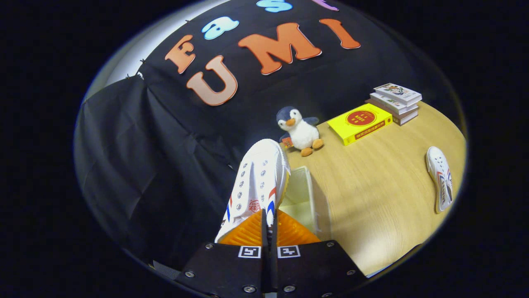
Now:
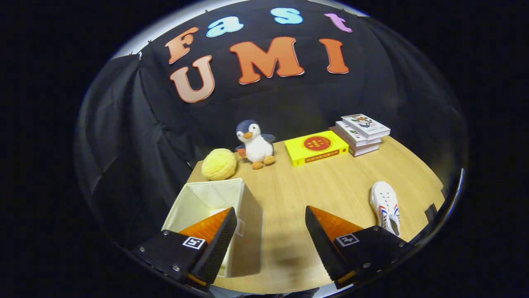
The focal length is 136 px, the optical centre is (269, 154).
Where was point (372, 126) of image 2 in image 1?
[405, 93]
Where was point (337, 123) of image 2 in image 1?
[372, 95]
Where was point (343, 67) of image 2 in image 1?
[354, 42]
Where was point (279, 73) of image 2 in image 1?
[299, 56]
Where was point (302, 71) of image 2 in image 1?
[320, 51]
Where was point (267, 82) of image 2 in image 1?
[289, 68]
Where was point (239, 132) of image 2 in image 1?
[280, 121]
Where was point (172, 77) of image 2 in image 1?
[188, 85]
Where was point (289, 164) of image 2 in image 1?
[339, 144]
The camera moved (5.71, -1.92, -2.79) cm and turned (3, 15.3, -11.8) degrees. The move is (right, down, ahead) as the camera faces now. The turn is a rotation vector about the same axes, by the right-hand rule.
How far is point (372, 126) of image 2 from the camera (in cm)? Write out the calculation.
Match in image 1: (405, 93)
Lens distortion: too large to triangulate
Depth by eye ≈ 49.3 cm
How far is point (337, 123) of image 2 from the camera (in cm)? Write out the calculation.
Match in image 1: (372, 95)
Lens distortion: too large to triangulate
Depth by eye ≈ 65.9 cm
